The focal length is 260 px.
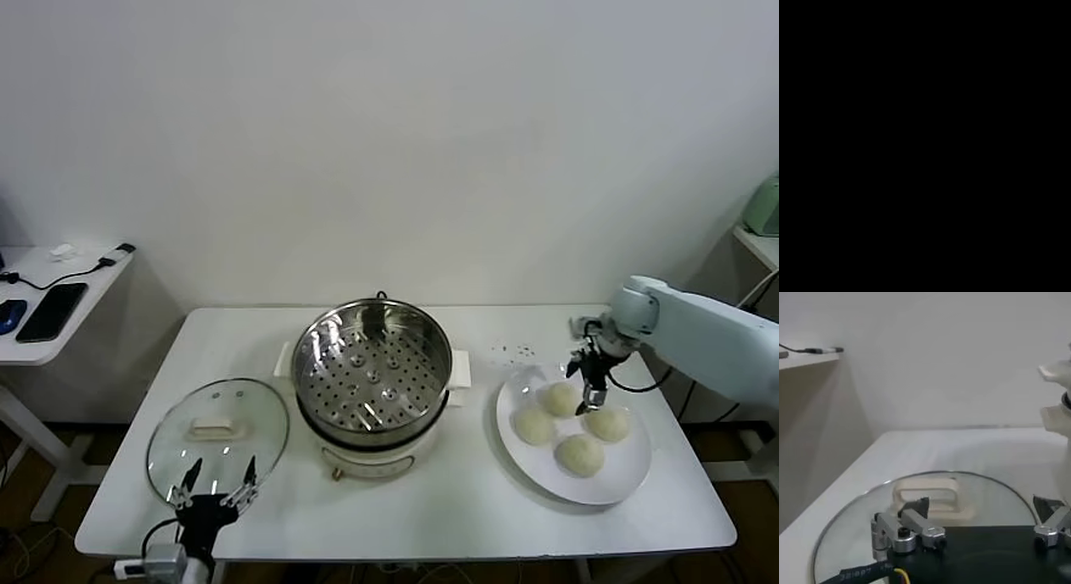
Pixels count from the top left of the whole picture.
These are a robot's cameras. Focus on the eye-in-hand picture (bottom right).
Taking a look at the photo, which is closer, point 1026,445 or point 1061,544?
point 1061,544

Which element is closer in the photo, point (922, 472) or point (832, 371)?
point (922, 472)

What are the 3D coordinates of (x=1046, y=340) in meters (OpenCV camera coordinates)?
(0.284, -0.229, 0.573)

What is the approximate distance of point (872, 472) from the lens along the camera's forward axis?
20.80 inches

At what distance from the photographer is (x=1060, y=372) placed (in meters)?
0.27

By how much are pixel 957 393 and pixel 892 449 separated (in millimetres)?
219

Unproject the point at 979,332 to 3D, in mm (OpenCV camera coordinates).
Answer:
(131, -249, 607)

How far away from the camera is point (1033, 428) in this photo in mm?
635

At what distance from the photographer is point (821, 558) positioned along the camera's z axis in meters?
0.33

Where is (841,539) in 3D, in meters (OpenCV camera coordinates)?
(-0.106, 0.133, 0.359)

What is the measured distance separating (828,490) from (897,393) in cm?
32.1

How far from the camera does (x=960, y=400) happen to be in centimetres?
68.0

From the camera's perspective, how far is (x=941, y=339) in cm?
63.6

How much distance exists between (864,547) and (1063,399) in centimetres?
32.3

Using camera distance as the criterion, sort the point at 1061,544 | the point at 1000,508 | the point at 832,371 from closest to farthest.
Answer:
1. the point at 1061,544
2. the point at 1000,508
3. the point at 832,371

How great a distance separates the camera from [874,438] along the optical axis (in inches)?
30.57

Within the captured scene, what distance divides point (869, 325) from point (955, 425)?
12.78 inches

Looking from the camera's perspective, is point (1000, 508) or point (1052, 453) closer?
point (1000, 508)

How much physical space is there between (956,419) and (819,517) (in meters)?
0.41

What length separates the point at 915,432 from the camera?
707 mm

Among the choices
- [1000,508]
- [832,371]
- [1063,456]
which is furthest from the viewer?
[832,371]

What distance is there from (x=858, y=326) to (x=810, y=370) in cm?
18.3

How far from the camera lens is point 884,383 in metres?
0.71
